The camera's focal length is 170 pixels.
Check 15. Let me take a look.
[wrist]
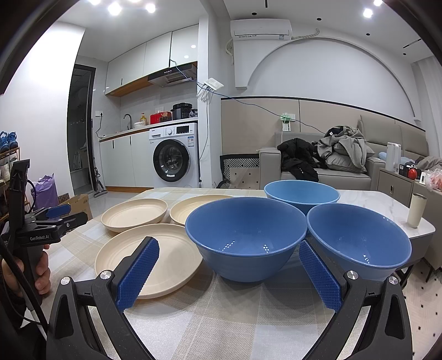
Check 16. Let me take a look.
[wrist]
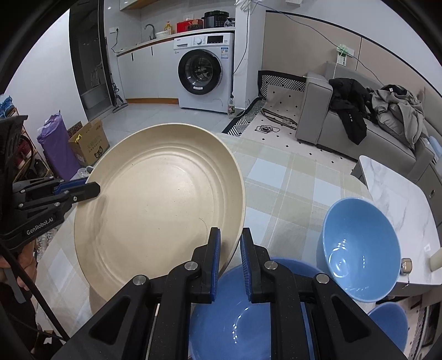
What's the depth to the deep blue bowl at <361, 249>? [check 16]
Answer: 24.9 cm
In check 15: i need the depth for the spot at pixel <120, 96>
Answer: 256.9 cm
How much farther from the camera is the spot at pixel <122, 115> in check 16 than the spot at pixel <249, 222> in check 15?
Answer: 167.7 cm
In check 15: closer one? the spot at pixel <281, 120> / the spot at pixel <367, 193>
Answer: the spot at pixel <367, 193>
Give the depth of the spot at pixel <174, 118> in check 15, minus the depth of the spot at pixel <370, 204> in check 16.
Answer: 198.8 cm
